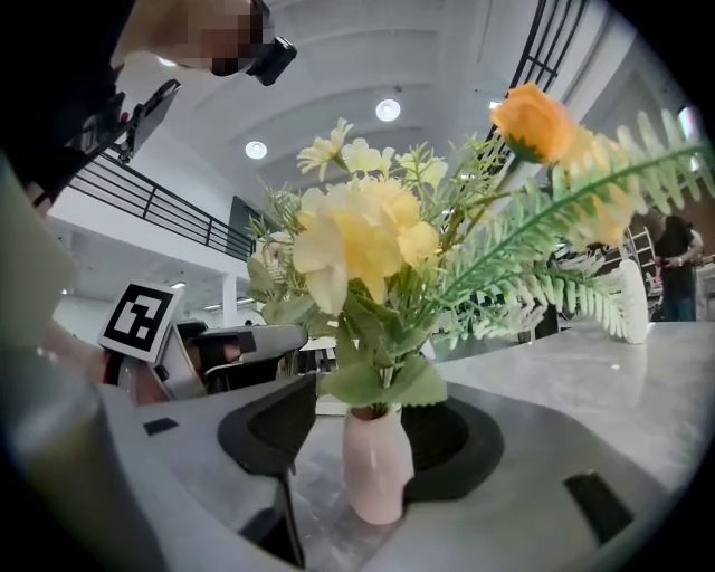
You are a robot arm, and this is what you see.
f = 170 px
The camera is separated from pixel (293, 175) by 15 ft.
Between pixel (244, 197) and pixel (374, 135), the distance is 14 ft.
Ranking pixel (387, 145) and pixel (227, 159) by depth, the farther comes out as pixel (387, 145).
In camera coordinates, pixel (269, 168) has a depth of 14 ft.
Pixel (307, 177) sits 16 ft from the camera.
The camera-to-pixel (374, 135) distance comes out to 13 ft.
